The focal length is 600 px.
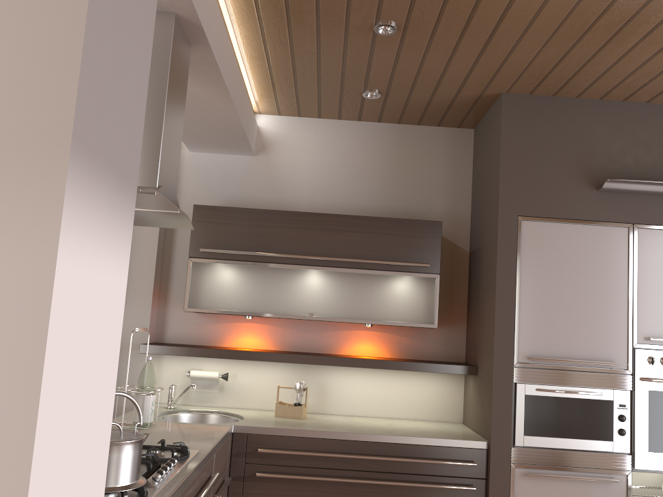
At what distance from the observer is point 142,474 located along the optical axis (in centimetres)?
194

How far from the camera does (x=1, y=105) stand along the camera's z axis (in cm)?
113

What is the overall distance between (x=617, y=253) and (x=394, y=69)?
1471 millimetres

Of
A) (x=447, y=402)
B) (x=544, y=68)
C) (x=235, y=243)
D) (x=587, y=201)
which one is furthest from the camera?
(x=447, y=402)

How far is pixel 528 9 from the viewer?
2365 millimetres

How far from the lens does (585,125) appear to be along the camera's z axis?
10.4ft

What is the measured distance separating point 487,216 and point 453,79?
76cm

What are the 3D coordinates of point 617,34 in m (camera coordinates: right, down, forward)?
(1.18, -0.89, 2.51)

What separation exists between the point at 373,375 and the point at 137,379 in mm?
1359

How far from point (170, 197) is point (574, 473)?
234 cm

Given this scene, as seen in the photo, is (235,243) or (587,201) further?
(235,243)

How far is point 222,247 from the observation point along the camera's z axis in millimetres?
3350

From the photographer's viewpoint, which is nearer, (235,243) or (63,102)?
(63,102)

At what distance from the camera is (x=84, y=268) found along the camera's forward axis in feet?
4.01

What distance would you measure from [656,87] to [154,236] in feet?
9.15

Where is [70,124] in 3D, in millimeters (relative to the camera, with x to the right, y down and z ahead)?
(-485, -231, 1125)

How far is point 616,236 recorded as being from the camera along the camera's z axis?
311cm

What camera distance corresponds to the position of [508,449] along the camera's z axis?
2957 millimetres

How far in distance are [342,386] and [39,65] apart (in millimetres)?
2766

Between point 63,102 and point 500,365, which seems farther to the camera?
point 500,365

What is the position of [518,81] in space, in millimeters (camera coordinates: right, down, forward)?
(936, -837, 3031)

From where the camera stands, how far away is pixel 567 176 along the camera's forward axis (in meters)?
3.13

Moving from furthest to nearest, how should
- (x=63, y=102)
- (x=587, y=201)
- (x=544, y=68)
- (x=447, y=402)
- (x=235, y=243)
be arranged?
(x=447, y=402) > (x=235, y=243) > (x=587, y=201) > (x=544, y=68) > (x=63, y=102)
